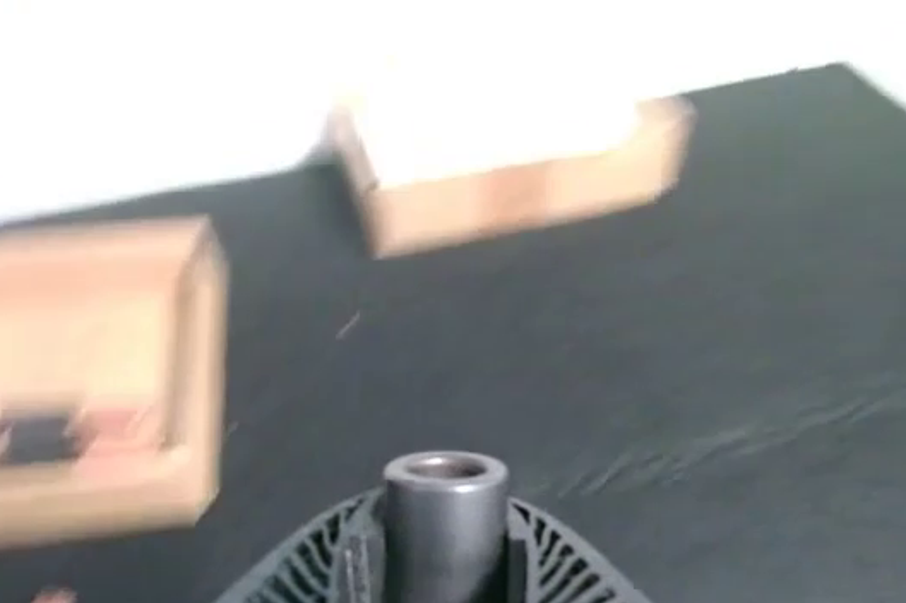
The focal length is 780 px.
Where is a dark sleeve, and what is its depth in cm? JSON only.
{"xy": [441, 578], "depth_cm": 12.0}
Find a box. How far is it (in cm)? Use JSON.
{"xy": [76, 312], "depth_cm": 42.4}
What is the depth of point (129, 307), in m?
0.426
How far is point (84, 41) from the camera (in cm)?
42.9
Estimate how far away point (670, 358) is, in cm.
40.7
